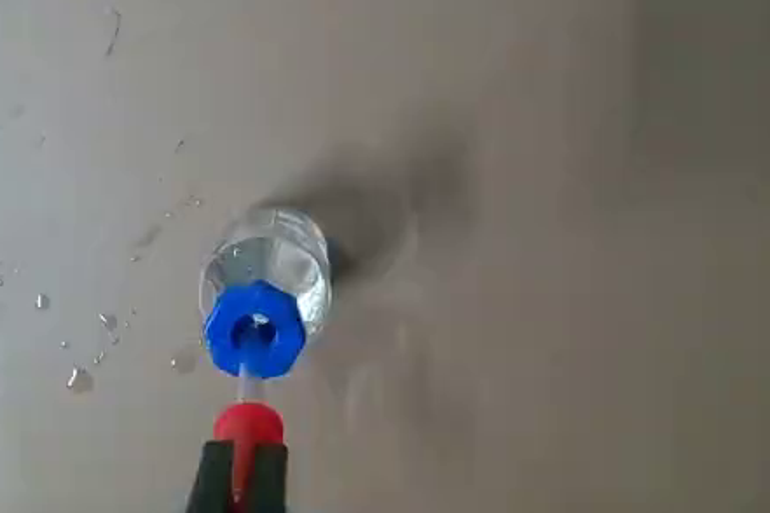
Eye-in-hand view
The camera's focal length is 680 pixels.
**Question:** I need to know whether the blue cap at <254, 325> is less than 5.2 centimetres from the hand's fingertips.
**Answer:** No

